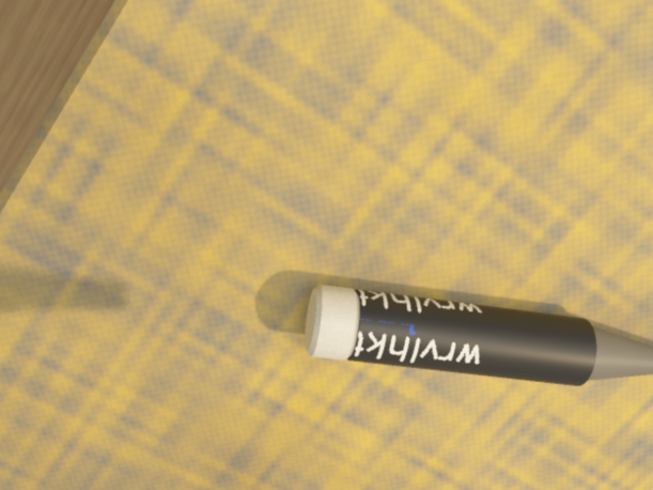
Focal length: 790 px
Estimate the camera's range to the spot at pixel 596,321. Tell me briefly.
Around 17.7 cm.

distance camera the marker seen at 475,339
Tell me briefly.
Close to 16.0 cm.

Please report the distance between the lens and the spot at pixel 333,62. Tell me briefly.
Somewhere near 14.8 cm.

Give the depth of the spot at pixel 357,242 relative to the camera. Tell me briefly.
About 16.4 cm from the camera.

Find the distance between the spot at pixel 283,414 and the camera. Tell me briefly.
Approximately 18.1 cm.

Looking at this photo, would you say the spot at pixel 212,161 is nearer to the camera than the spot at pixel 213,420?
Yep.

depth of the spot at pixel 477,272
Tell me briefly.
16.9 cm, roughly.

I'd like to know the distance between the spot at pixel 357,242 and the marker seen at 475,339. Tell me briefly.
About 3.1 cm, straight-line.

